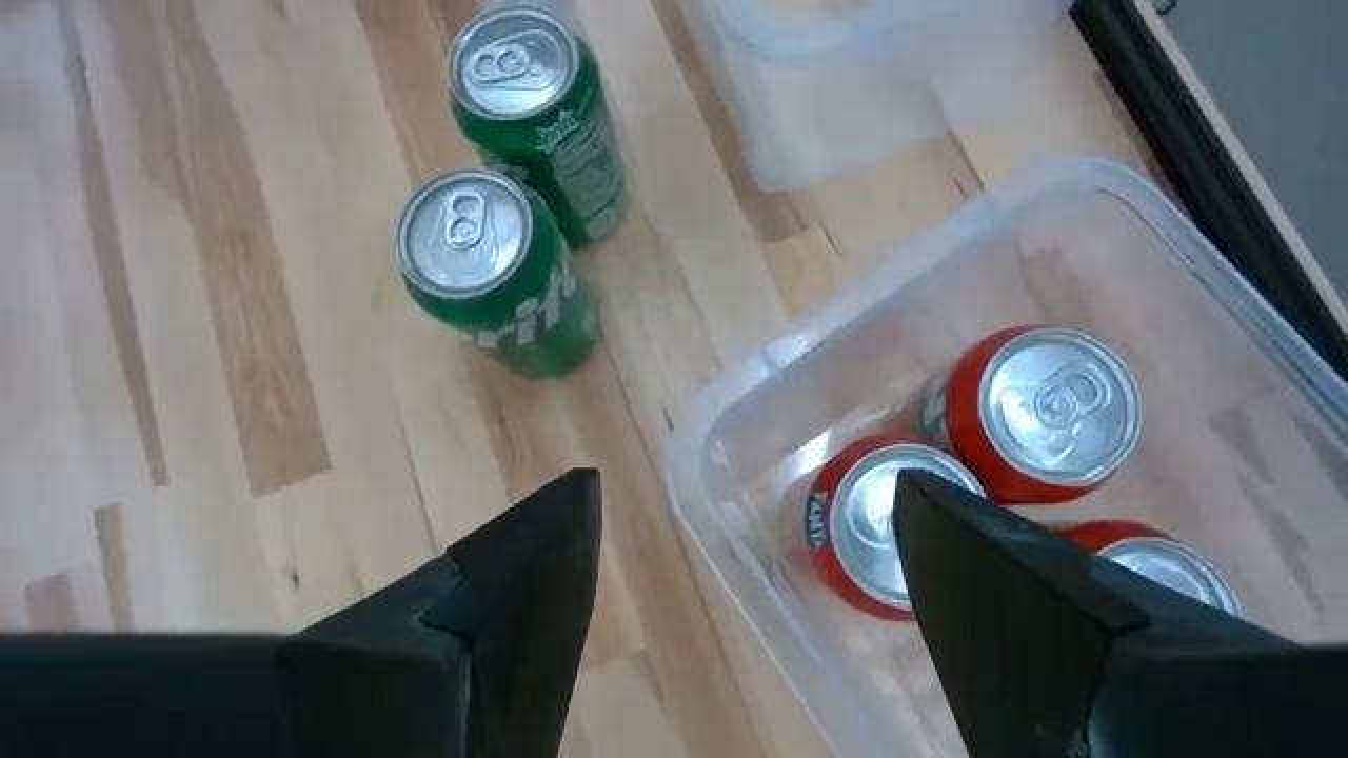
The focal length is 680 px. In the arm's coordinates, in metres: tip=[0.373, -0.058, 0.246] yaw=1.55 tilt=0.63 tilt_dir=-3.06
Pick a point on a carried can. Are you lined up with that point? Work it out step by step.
Carried can: at (1033, 409)
Spot straight below the gripper: (739, 550)
Error right in the image ≈ 0.100 m
Error up in the image ≈ 0.043 m
Image right, in the arm's axes = (cos(yaw), sin(yaw)) = (cos(1.55), sin(1.55)) = (0.021, 1.000)
Image up, in the arm's axes = (-sin(yaw), cos(yaw)) = (-1.000, 0.021)
Move = error right * image right + error up * image up = 0.100 * (0.021, 1.000) + 0.043 * (-1.000, 0.021) = (-0.041, 0.101) m
Goal = tip + move = (0.373, -0.058) + (-0.041, 0.101) = (0.332, 0.043) m
Distance to move = sqrt((-0.041)^2 + 0.101^2) = 0.109 m
Lined up (within 0.02 m)? 0.109 >= 0.02, so no
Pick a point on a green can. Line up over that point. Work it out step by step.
Green can: at (493, 281)
Spot straight below the gripper: (739, 550)
Error right in the image ≈ -0.092 m
Error up in the image ≈ 0.094 m
Image right, in the arm's axes = (cos(yaw), sin(yaw)) = (cos(1.55), sin(1.55)) = (0.021, 1.000)
Image up, in the arm's axes = (-sin(yaw), cos(yaw)) = (-1.000, 0.021)
Move = error right * image right + error up * image up = -0.092 * (0.021, 1.000) + 0.094 * (-1.000, 0.021) = (-0.096, -0.090) m
Goal = tip + move = (0.373, -0.058) + (-0.096, -0.090) = (0.277, -0.148) m
Distance to move = sqrt((-0.096)^2 + (-0.090)^2) = 0.132 m
Lined up to begin with (within 0.02 m)? 0.132 >= 0.02, so no
